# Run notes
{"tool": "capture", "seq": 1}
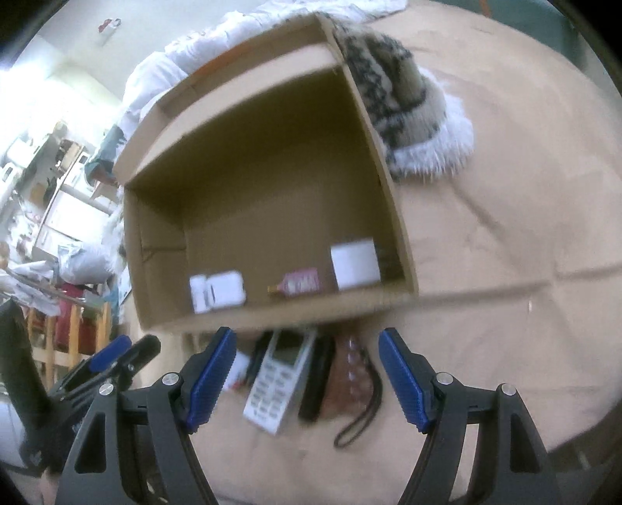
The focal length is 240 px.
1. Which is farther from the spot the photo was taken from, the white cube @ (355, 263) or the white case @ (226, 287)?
The white case
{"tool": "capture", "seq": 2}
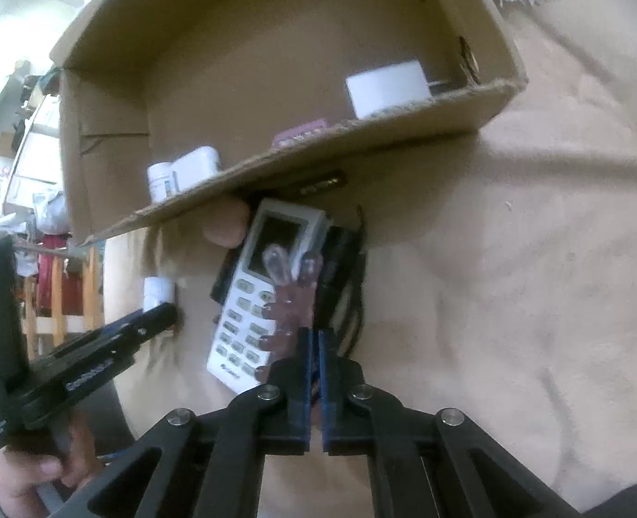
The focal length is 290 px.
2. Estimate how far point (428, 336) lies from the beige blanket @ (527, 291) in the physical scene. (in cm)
5 centimetres
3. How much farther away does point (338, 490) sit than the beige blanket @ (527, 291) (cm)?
3 centimetres
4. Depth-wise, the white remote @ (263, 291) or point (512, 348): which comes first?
Point (512, 348)
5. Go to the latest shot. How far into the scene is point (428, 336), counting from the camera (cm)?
13 centimetres
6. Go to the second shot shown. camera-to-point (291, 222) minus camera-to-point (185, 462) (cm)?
11 centimetres
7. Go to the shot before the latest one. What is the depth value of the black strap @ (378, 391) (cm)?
19 centimetres
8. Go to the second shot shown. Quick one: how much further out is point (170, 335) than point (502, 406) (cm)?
12 centimetres
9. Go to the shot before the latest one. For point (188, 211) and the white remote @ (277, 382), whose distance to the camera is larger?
Point (188, 211)
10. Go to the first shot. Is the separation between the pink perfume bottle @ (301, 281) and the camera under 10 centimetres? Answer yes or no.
No
